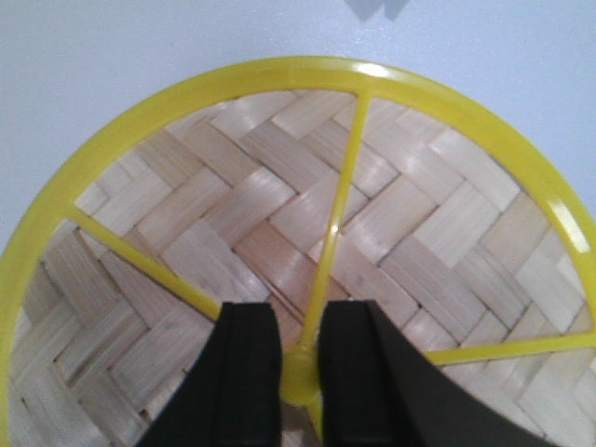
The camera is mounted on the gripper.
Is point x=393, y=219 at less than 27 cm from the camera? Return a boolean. True
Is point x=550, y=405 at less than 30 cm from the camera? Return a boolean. True
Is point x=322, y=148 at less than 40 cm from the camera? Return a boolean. True
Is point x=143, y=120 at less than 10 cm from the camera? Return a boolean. False
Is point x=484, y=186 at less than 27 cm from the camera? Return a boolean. True
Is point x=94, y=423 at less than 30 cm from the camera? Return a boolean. True
